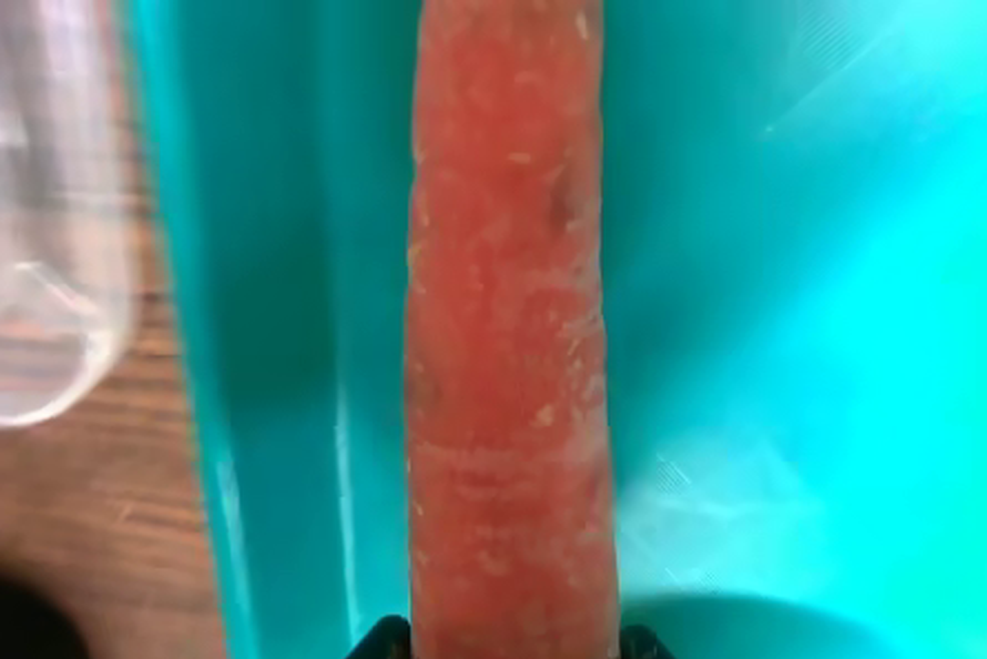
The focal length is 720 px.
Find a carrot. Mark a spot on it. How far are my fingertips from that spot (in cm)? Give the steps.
Where the fingertips would meet: at (510, 656), depth ~ 9.5 cm
Carrot: at (506, 400), depth ~ 7.5 cm
Ahead = object depth - fingertip depth = 7.5 - 9.5 = -2.0 cm
Right of the fingertips ~ 0.0 cm
Down from the fingertips ~ -3.4 cm
Distance = sqrt(ahead**2 + right**2 + down**2) = sqrt((-2.0)**2 + 0.0**2 + (-3.4)**2) = 3.9 cm
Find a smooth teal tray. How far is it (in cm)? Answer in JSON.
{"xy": [917, 187], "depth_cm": 8.6}
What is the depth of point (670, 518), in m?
0.11
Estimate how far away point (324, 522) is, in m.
0.12
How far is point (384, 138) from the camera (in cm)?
9.3
